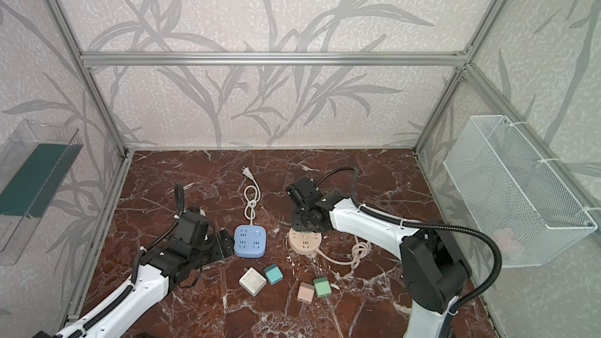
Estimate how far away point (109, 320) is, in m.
0.465
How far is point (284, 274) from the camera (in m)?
0.908
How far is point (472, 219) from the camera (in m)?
0.805
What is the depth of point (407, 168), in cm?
118.8
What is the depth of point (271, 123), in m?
1.194
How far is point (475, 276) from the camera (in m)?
0.960
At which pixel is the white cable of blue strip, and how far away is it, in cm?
(251, 194), 110.2 cm
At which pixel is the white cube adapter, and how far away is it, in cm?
(253, 282), 86.7 cm
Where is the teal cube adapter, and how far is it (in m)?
(274, 274), 0.893 m
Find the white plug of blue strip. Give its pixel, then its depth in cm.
(246, 171), 114.4 cm
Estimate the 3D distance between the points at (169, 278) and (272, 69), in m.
0.737
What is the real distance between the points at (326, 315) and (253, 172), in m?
0.539
